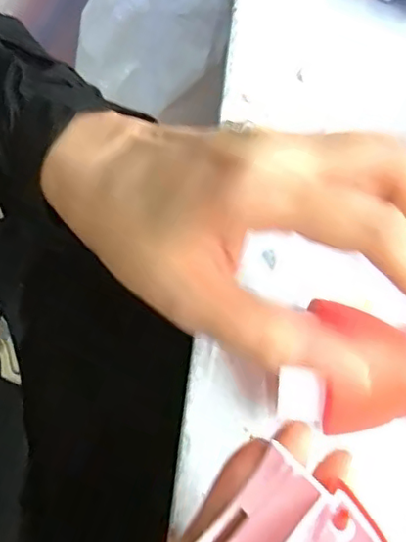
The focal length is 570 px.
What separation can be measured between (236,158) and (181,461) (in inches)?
4.89

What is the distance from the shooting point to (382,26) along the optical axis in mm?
387

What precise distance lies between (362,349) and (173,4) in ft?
1.621

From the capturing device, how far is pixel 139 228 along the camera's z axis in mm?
200

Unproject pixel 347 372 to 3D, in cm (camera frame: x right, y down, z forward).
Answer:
(4.3, 2.8, 18.8)

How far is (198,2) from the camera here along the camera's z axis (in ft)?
1.851

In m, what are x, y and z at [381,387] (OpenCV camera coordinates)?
(0.070, 0.042, 0.249)

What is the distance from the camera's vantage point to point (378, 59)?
1.327ft

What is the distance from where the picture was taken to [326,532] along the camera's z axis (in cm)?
18.4

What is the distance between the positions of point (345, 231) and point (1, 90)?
19.0 cm

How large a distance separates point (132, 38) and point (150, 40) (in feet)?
0.139

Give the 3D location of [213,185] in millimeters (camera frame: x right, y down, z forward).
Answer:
(3, -30, 191)

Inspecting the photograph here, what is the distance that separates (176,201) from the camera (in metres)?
0.197

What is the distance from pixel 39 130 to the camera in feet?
0.851

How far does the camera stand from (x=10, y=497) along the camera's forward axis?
0.971ft

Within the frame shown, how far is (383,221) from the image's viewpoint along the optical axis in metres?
0.175
